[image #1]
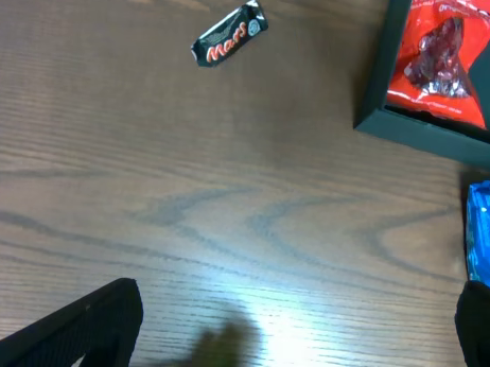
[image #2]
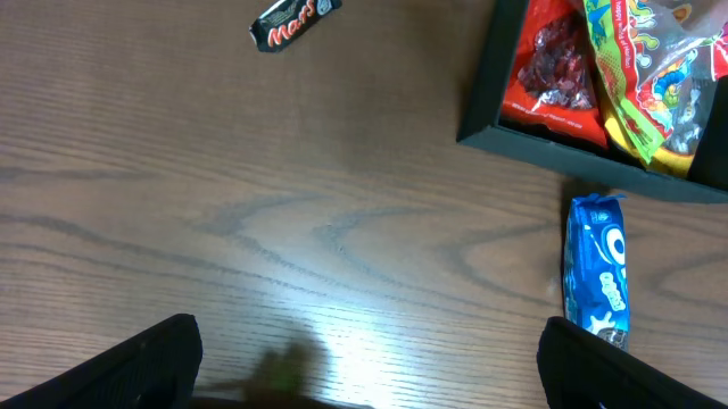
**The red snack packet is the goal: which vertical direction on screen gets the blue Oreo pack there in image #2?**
up

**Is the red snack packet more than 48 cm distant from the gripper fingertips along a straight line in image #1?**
no

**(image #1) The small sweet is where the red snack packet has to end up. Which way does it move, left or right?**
left

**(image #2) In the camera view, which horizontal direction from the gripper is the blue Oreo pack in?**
right

